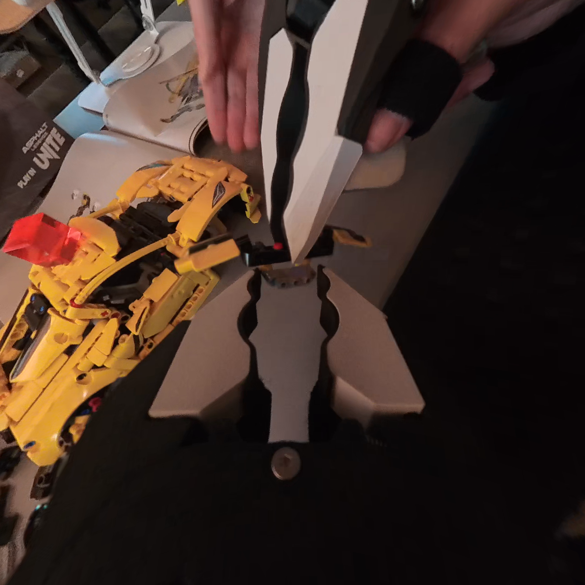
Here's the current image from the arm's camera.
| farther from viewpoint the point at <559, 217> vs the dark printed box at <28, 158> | dark printed box at <28, 158> |
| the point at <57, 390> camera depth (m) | 0.159 |
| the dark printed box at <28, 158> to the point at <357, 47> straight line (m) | 0.460 |
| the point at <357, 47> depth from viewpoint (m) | 0.078 |
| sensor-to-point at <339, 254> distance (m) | 0.194 |
